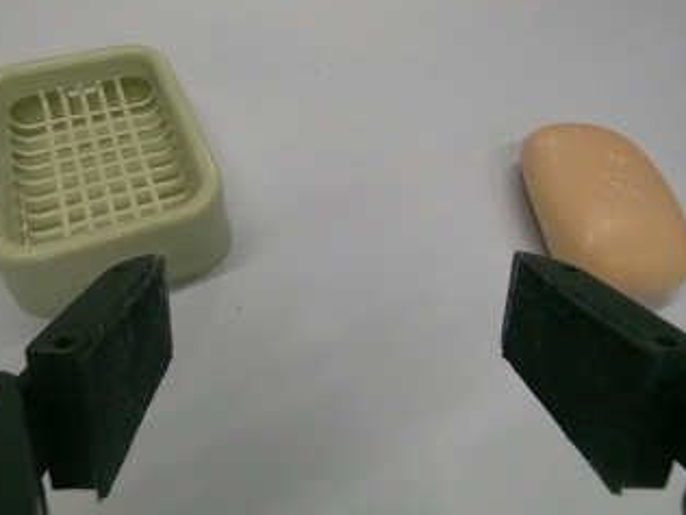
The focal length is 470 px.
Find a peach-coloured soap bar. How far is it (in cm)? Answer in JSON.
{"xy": [613, 222], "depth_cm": 17.4}
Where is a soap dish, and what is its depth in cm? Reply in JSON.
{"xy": [98, 179], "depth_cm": 19.6}
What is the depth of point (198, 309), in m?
0.17
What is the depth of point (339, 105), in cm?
25.4
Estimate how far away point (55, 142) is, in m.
0.20
